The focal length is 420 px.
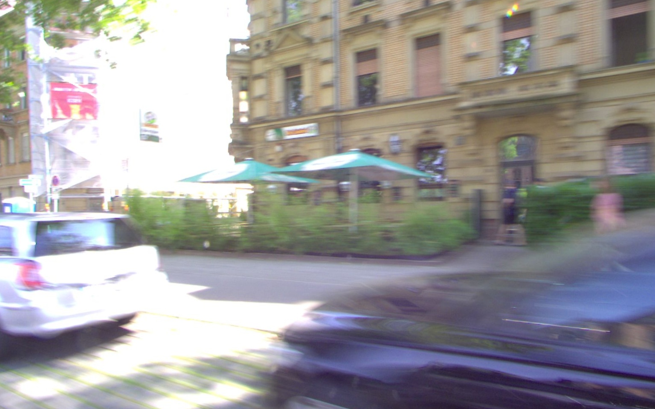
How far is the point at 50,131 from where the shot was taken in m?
25.6

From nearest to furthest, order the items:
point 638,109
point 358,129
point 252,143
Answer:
point 638,109 → point 358,129 → point 252,143

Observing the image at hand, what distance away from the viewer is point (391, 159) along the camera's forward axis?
16088mm

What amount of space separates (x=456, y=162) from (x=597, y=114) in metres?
4.35

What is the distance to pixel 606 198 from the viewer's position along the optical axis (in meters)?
6.43

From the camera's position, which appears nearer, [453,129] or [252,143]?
[453,129]

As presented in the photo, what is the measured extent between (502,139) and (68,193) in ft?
80.8

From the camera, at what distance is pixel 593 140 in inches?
497

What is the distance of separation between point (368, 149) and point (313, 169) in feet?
16.4

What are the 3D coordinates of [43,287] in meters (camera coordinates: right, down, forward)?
(-2.78, 0.79, 4.14)

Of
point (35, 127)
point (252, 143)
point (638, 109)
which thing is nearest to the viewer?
point (638, 109)

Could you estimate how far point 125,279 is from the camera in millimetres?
4788

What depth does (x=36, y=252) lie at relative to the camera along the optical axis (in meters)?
4.23

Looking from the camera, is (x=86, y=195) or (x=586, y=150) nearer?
(x=586, y=150)

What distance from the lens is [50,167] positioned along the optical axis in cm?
2561

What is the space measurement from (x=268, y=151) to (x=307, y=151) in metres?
2.10

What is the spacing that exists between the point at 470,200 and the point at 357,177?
13.5 ft

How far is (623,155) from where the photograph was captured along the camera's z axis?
1259 cm

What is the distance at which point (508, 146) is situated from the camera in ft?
46.4

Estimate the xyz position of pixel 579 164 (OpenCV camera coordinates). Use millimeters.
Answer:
(7807, -1182, 12837)

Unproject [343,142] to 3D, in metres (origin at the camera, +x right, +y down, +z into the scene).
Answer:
(0.66, -2.44, 17.15)

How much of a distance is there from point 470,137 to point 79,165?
79.2 feet

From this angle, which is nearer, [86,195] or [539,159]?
[539,159]
